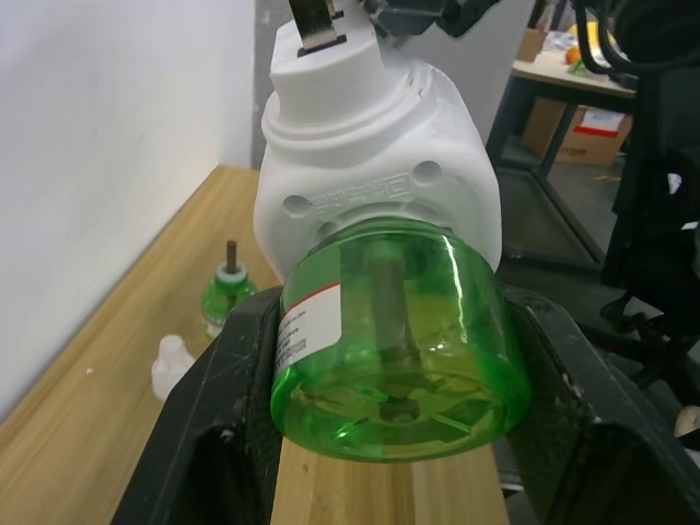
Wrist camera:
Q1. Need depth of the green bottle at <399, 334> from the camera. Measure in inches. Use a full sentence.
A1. Relative to the camera, the green bottle at <399, 334> sits at a depth of 2.4 in.

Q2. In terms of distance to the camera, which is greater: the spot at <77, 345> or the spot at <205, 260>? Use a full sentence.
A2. In this photo, of the spot at <77, 345> and the spot at <205, 260>, the more distant one is the spot at <205, 260>.

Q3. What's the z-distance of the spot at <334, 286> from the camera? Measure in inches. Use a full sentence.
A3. The spot at <334, 286> has a depth from the camera of 2.8 in.

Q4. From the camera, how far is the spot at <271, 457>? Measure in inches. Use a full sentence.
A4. The camera is separated from the spot at <271, 457> by 2.7 in.

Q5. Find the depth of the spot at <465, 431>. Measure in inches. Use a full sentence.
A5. Relative to the camera, the spot at <465, 431> sits at a depth of 2.9 in.

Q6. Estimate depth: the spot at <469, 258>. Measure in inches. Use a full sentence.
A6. The camera sees the spot at <469, 258> at a depth of 2.9 in.

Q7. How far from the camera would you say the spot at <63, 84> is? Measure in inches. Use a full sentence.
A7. The distance between the lens and the spot at <63, 84> is 10.2 in.

